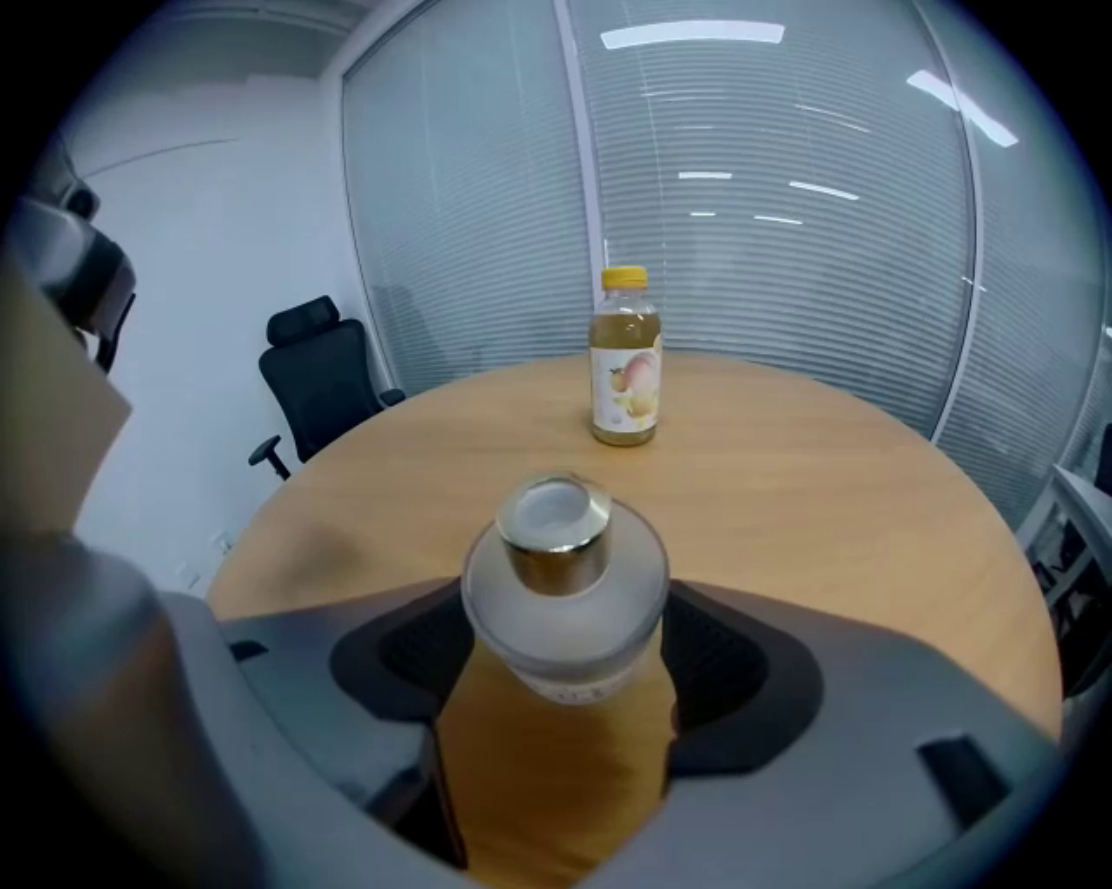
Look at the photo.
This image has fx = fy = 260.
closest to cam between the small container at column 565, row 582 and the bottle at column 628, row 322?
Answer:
The small container
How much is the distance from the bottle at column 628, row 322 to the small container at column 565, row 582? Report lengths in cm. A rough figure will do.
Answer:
Approx. 21 cm
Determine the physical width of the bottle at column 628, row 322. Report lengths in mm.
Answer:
Approx. 63 mm
